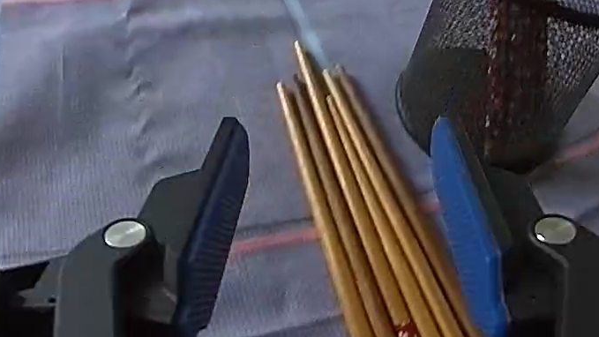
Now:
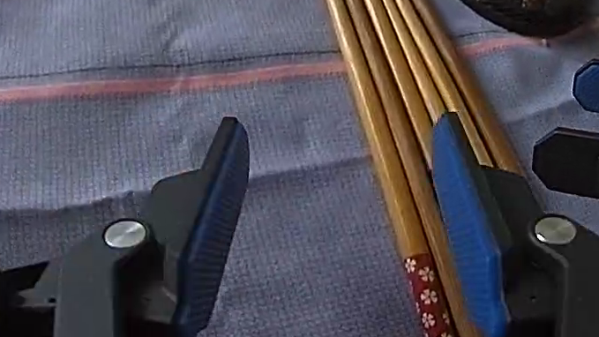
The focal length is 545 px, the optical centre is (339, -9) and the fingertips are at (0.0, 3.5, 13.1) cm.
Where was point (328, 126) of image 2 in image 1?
[304, 290]
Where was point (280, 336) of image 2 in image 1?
out of view
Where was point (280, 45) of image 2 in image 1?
[259, 216]
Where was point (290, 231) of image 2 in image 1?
out of view
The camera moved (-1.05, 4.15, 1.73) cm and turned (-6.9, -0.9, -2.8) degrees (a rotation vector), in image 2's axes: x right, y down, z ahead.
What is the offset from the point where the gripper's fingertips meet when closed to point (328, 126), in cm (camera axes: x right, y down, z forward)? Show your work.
In image 1: (304, 290)
Lens distortion: too large to triangulate
Estimated depth ≈ 16.6 cm
Right of the camera = (x - centre x) * depth / focal length = (328 - 339) * 16.6 / 545 = -0.3 cm
Down from the camera = (y - centre y) * depth / focal length = (126 - (-9)) * 16.6 / 545 = 4.1 cm
From the fingertips = (right, down, depth) - fingertips = (-0.3, 4.1, 16.6) - (0.0, 3.5, 13.1) = (-0.3, 0.6, 3.5) cm
Is that point where the fingertips would close? no
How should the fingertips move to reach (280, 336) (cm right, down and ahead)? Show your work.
In image 1: out of view, so can't triangulate
Estimated depth ≈ 11.6 cm
Right of the camera ≈ -1.5 cm
Down from the camera ≈ 8.7 cm
From the fingertips = (right, down, depth) - fingertips = (-1.5, 8.7, 11.6) - (0.0, 3.5, 13.1) = (-1.5, 5.2, -1.5) cm
Is that point where the fingertips would close? no
